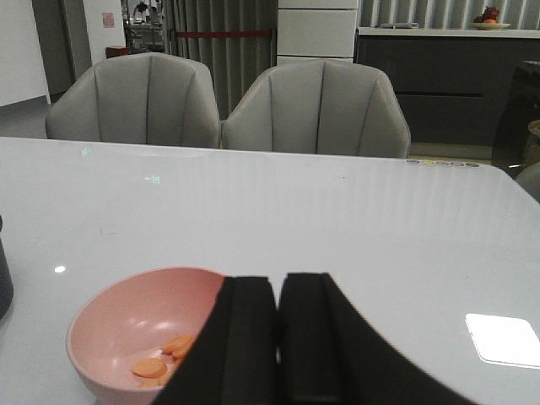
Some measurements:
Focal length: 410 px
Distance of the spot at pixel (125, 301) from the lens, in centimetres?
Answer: about 36.1 cm
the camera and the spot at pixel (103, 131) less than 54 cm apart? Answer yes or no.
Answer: no
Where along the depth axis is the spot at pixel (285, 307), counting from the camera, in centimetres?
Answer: about 9.9 cm
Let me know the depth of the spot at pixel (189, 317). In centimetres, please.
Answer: about 37.6 cm
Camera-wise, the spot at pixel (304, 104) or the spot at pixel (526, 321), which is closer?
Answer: the spot at pixel (526, 321)
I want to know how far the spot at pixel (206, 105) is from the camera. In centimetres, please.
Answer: about 110.8 cm
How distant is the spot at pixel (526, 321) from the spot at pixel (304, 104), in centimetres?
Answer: about 83.8 cm
